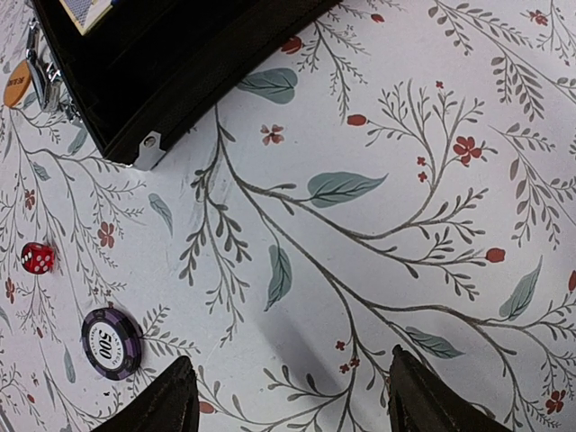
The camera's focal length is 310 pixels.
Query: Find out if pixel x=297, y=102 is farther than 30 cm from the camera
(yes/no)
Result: No
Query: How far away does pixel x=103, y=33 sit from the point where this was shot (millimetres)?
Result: 137
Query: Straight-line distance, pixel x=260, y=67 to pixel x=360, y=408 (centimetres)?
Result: 16.5
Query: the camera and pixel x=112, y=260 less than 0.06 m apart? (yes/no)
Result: No
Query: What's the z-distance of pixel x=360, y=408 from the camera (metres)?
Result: 0.114
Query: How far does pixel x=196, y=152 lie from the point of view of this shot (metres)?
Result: 0.139
